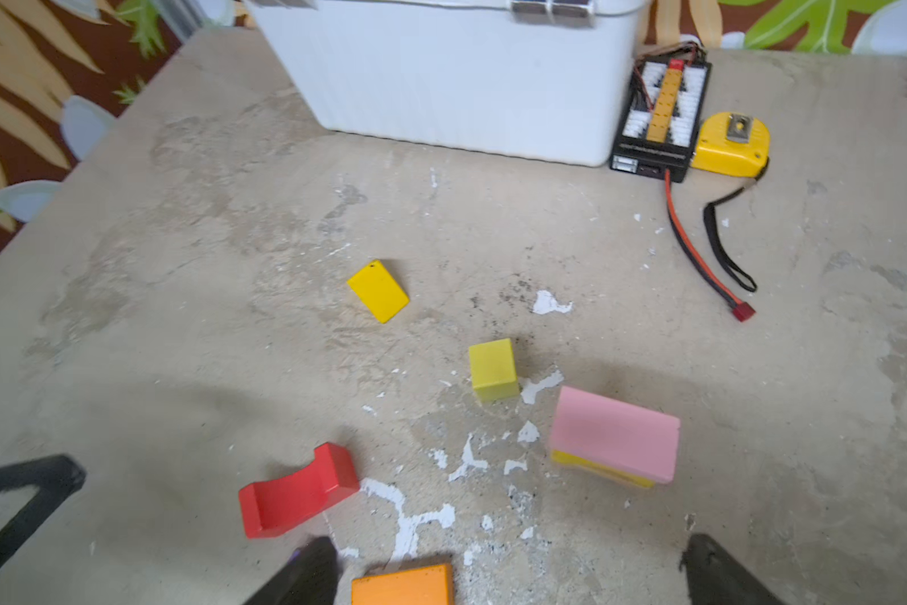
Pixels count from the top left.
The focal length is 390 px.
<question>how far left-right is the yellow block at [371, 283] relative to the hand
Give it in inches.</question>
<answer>Left by 4.2 in</answer>
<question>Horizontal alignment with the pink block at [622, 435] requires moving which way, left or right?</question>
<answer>Right</answer>
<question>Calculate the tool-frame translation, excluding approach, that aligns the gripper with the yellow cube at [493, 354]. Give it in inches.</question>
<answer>Left by 0.3 in and down by 1.6 in</answer>
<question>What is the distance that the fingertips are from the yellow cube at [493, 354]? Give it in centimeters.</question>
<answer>17.3 cm</answer>
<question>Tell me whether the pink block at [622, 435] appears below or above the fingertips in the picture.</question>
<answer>Above</answer>
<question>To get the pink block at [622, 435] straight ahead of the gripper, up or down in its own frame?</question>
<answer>Down</answer>
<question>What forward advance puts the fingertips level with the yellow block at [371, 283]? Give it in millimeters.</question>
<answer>232 mm</answer>
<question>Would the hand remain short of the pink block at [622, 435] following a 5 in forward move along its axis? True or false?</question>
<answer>False</answer>
